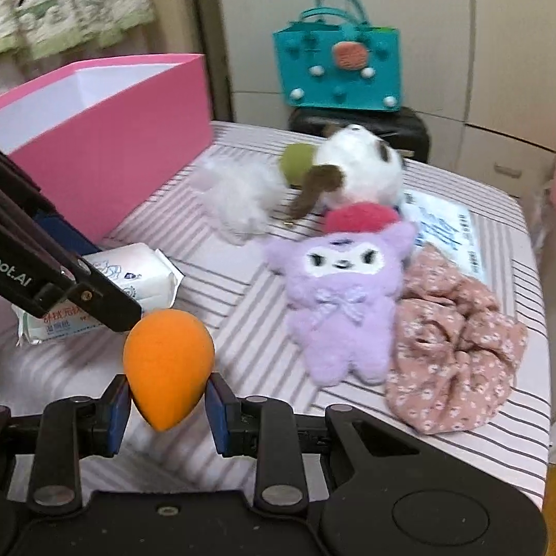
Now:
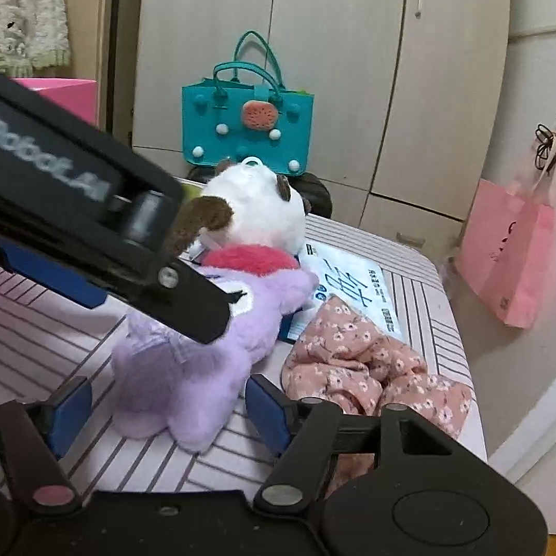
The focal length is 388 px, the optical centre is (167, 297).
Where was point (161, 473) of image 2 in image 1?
[304, 384]
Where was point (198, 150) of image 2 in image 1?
[297, 93]
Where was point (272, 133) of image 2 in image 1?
[365, 72]
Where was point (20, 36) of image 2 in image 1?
[100, 2]
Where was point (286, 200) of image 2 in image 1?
[386, 160]
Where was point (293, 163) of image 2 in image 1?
[389, 99]
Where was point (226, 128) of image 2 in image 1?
[320, 70]
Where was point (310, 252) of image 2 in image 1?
[408, 200]
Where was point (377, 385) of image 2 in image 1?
[461, 318]
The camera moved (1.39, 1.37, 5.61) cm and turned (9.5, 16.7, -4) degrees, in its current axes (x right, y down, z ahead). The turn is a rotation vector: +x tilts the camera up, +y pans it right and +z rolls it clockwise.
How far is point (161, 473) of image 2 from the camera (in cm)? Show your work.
Same point in image 1: (304, 384)
Lens distortion: too large to triangulate
Estimated depth: about 14.0 cm
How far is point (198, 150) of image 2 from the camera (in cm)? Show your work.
Same point in image 1: (297, 93)
Lens distortion: too large to triangulate
Estimated depth: about 84.6 cm
